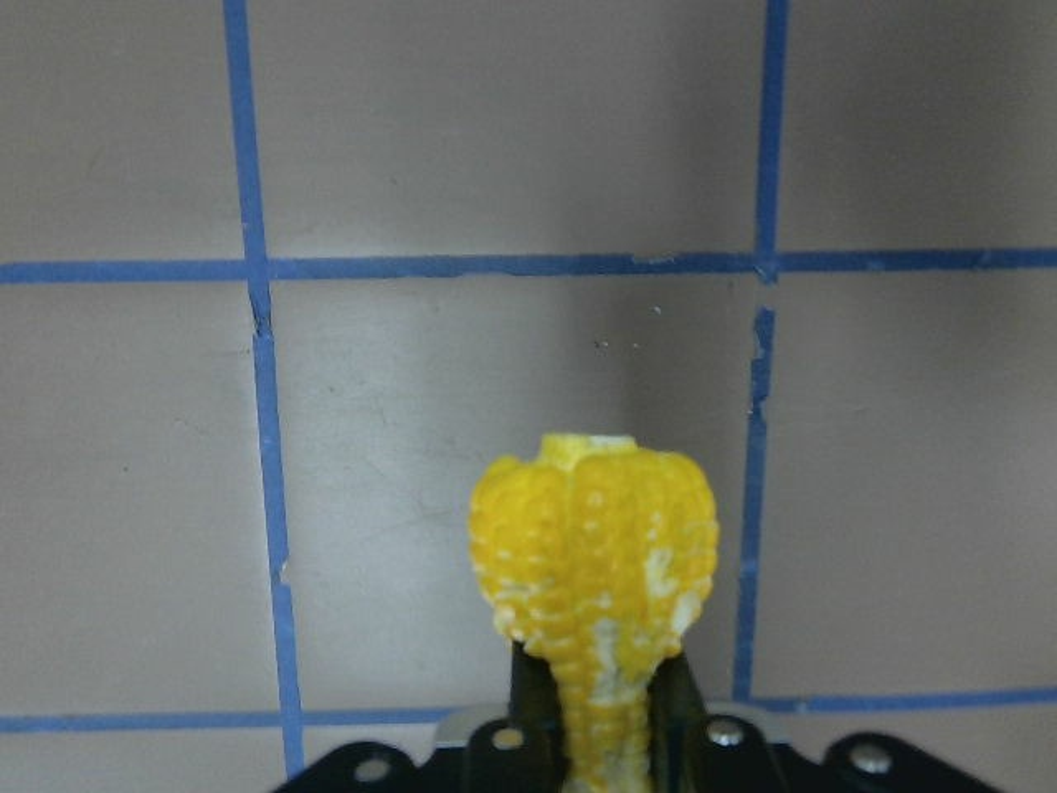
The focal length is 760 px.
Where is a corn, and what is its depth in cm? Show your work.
Location: (597, 536)
Edges: (494, 613), (699, 613)
Size in pixels = 699 - 494 = 205 px
Actual size: about 3.9 cm
Depth = focal length * actual size / size in pixels = 760 * 3.9 / 205 = 14.5 cm
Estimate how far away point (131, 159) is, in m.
0.372
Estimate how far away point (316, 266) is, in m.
0.386
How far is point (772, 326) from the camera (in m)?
0.401
